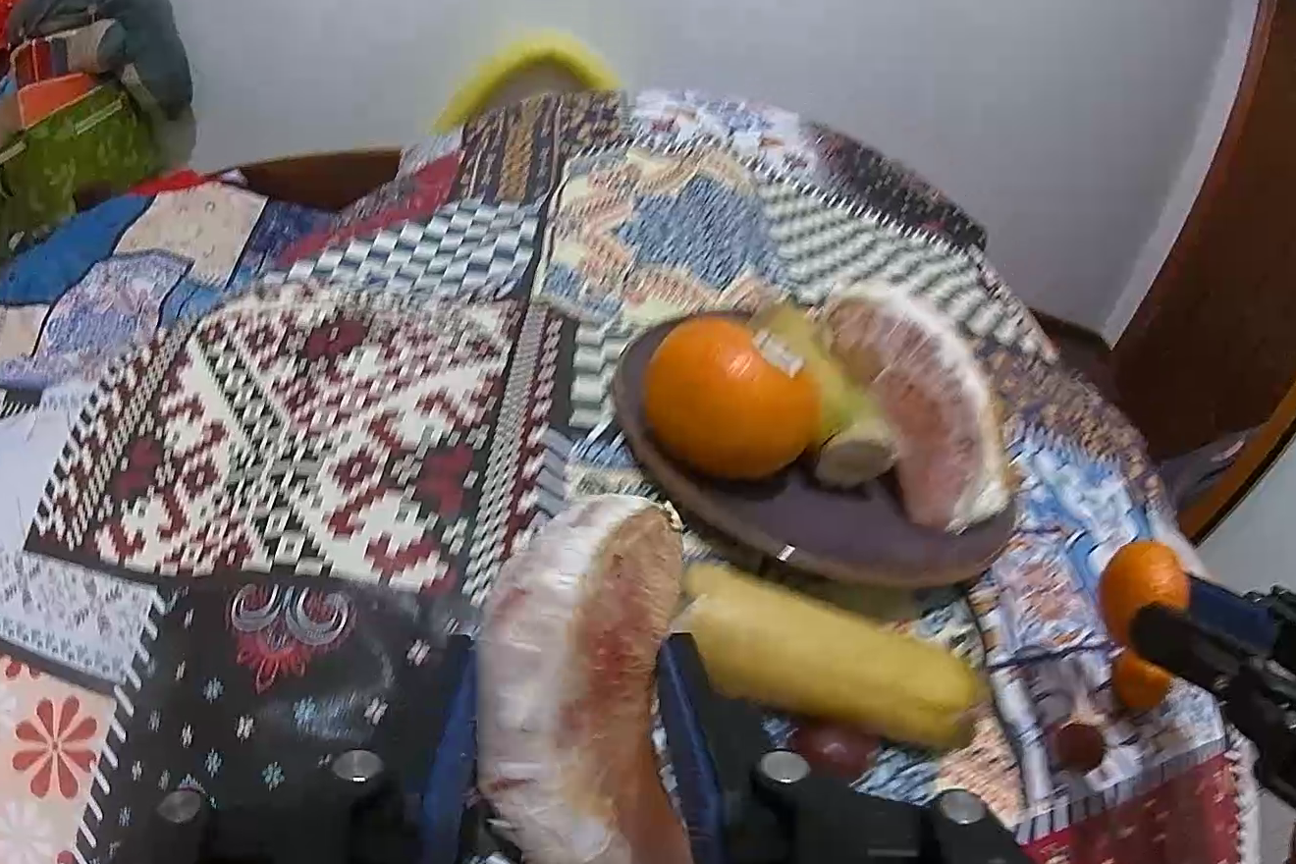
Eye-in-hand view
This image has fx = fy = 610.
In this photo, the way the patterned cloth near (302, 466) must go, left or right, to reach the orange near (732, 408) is right.
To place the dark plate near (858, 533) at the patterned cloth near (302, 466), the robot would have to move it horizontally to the left in the image.
